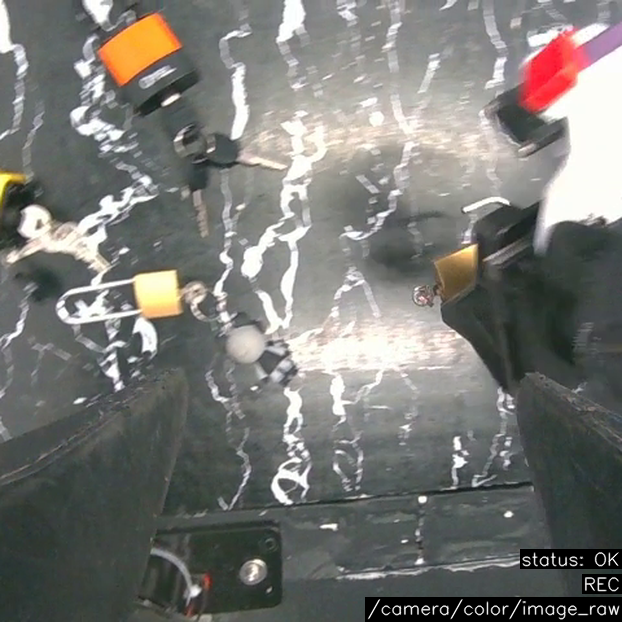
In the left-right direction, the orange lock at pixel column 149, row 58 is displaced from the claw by 12.3 cm left.
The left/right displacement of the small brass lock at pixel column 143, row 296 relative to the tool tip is 13.9 cm left.
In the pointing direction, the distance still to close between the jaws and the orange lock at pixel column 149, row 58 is 25.1 cm.
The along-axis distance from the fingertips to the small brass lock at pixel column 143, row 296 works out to 16.4 cm.
